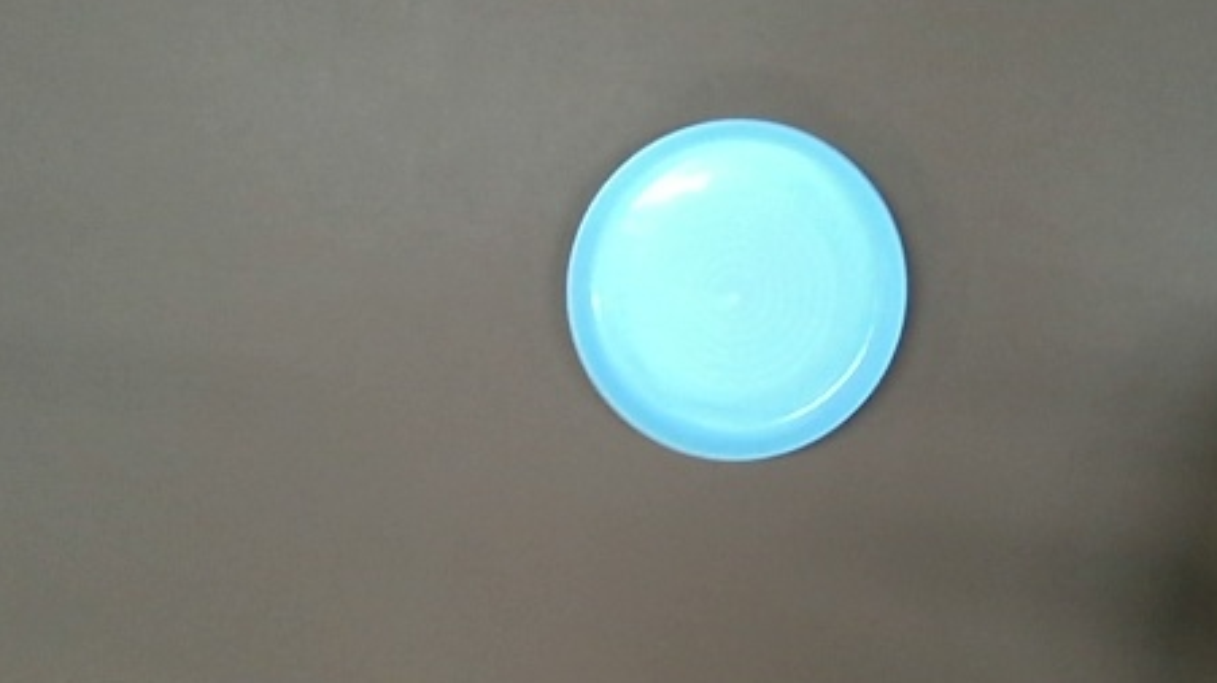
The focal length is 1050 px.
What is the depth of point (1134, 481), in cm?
57.7
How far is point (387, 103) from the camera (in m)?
0.60
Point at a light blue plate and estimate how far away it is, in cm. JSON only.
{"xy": [735, 287], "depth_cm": 58.4}
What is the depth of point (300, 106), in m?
0.61
